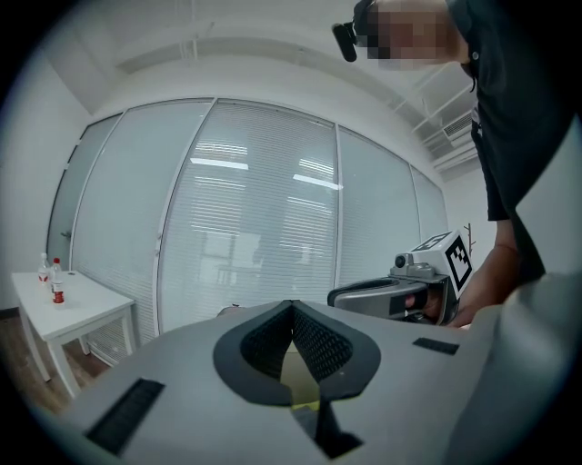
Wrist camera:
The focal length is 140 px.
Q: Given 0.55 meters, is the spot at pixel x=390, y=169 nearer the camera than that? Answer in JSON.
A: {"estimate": false}
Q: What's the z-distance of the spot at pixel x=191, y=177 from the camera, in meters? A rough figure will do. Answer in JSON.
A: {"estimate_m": 0.71}
